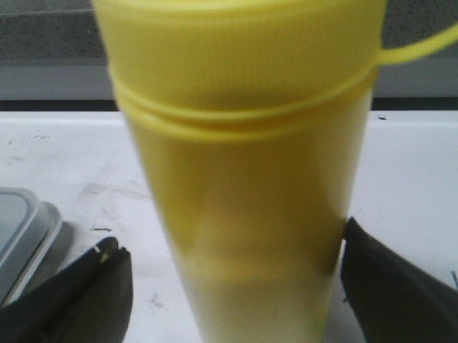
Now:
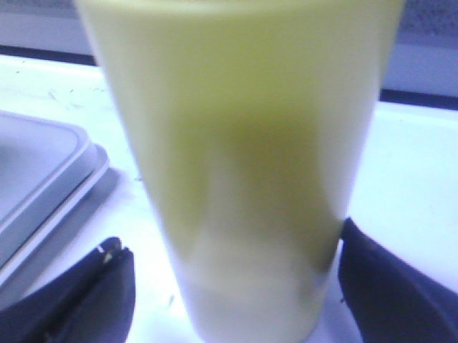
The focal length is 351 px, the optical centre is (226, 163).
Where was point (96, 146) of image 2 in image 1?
[45, 205]
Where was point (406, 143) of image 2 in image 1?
hidden
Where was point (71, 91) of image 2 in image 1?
[9, 142]
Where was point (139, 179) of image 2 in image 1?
[95, 228]
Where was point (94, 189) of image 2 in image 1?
[51, 249]
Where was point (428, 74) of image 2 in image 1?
hidden
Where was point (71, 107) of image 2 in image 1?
[12, 161]
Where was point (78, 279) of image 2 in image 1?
on the gripper
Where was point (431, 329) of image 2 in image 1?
on the gripper
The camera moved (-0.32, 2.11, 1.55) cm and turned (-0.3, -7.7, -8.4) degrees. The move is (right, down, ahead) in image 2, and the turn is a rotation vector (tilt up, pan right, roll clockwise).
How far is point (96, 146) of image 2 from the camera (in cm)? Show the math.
In image 1: (45, 205)
Lens distortion: small
Without the rotation = (45, 205) rotated by (0.3, 7.7, 8.4) degrees = (97, 179)
Parallax in y = 179 - 146 = 33 px
Pixels from centre = 179 - 163 = 16 px
Depth = (focal length · move down - pixels from centre · move ahead) / parallax = (351 · 2.11 - 16 · 1.55) / 33 = (740.61 - 24.8) / 33 = 715.81 / 33 = 21.7 cm
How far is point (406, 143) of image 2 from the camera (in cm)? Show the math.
In image 1: hidden, so can't triangulate
Estimated depth ≈ 24.4 cm
